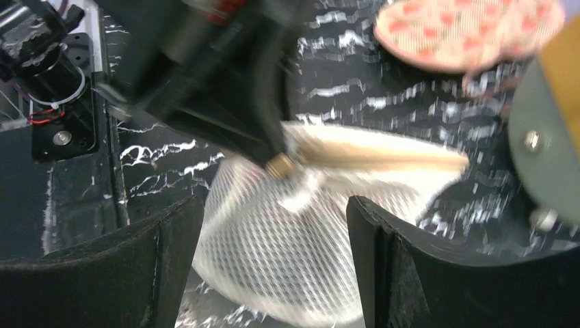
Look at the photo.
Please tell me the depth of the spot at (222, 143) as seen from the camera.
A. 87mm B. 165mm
B
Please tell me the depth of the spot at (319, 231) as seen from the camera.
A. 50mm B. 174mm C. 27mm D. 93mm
B
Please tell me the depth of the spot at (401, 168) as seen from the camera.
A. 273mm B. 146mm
B
